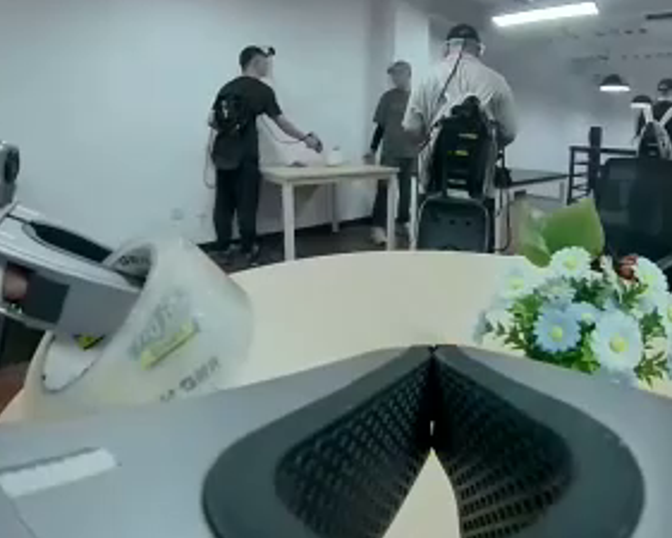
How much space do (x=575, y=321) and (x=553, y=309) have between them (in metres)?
0.02

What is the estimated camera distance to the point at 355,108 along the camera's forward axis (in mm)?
3440

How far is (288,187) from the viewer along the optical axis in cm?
242.7

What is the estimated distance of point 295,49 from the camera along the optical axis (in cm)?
297.6

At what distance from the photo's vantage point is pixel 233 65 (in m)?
2.82

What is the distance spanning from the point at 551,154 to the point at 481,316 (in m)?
5.03

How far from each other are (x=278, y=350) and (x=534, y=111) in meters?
5.04

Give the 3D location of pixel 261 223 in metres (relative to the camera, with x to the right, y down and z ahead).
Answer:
(-0.688, -0.400, 3.403)

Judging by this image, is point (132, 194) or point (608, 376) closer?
point (608, 376)

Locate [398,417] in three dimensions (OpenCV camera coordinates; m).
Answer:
(0.015, 0.041, 0.098)

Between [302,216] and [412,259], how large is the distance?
9.492 feet

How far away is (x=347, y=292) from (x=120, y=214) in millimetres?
2828

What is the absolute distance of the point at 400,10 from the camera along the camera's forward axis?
3.11m

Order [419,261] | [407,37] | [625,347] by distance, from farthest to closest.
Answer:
[407,37] > [419,261] > [625,347]

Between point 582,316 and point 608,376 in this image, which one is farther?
point 582,316

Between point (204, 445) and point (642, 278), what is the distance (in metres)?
0.32

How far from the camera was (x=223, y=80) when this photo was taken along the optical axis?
282.6cm

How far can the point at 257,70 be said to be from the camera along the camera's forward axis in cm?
265.0

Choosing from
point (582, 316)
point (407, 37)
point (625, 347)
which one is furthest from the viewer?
point (407, 37)

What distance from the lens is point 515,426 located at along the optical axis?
0.07 metres

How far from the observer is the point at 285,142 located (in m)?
3.10

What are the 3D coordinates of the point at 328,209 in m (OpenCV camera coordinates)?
(-0.084, -0.598, 3.704)

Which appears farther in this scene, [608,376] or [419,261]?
[419,261]
